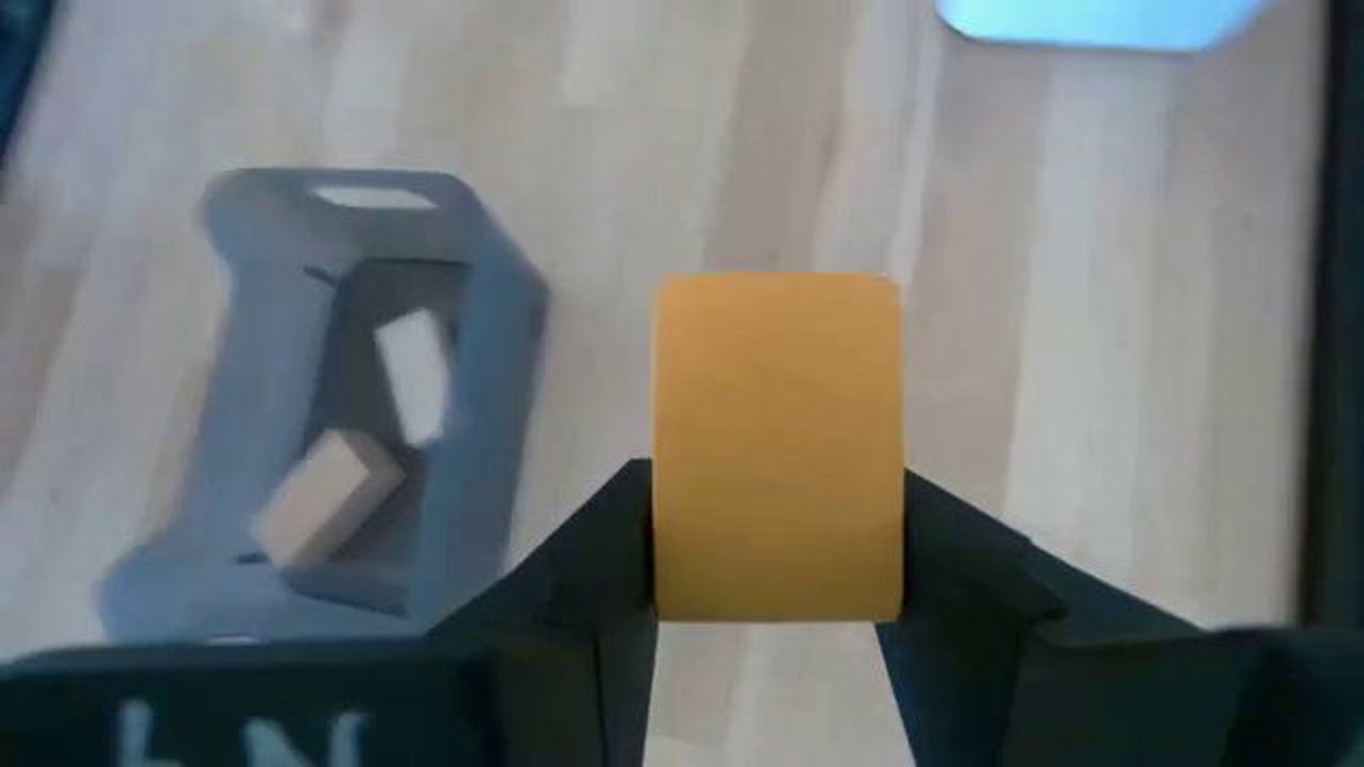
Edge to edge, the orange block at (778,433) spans 3 centimeters.
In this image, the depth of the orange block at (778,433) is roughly 9 centimeters.
